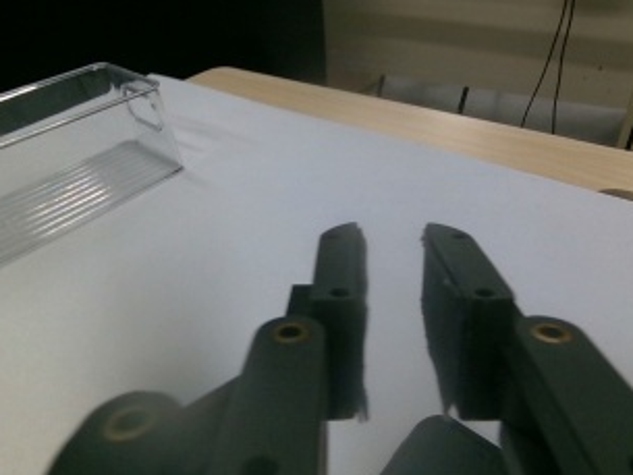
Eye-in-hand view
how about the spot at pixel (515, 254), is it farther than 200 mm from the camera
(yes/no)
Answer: yes
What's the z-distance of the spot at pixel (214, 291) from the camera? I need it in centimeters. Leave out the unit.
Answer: 26.6
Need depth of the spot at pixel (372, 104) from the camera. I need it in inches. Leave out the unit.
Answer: 18.9
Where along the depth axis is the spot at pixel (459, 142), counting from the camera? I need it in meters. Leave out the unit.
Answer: 0.398
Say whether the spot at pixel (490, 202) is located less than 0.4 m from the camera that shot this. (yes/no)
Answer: yes
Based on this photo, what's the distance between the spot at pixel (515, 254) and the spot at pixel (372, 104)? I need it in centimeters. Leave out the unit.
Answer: 28.1
